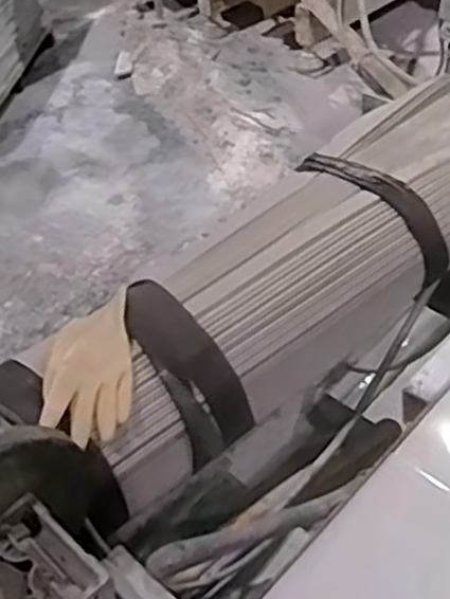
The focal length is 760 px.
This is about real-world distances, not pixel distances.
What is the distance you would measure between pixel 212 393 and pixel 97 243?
131.9 centimetres

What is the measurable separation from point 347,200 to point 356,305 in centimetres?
17.4

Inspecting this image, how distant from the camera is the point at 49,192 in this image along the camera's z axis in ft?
8.07

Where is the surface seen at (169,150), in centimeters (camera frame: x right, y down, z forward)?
(-18.4, -50.2, 254.2)

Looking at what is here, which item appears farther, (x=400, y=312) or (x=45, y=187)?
(x=45, y=187)

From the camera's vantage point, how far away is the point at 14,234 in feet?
7.55

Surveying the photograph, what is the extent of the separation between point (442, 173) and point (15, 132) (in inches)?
78.53

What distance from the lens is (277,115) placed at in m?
2.63

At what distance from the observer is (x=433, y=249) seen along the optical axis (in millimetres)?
1099

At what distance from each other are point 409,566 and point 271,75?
2.46 meters

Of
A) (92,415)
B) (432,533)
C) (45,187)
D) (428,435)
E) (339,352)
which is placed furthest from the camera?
(45,187)

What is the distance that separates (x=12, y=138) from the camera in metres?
2.72

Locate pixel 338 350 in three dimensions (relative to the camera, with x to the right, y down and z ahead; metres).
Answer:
(0.162, 0.072, 1.084)

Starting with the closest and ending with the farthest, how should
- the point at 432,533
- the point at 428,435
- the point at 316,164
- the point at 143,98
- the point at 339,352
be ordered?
1. the point at 432,533
2. the point at 428,435
3. the point at 339,352
4. the point at 316,164
5. the point at 143,98

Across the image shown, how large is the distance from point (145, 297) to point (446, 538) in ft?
1.71

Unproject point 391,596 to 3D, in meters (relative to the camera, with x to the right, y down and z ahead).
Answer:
(0.139, 0.244, 0.647)

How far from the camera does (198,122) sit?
2.65 m

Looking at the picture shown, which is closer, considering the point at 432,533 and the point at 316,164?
the point at 432,533

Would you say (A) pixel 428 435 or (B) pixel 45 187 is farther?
(B) pixel 45 187

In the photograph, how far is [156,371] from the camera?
97.0 centimetres

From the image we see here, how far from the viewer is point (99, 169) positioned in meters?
2.56

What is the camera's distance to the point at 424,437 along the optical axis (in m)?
0.75

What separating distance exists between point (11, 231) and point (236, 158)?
728 mm
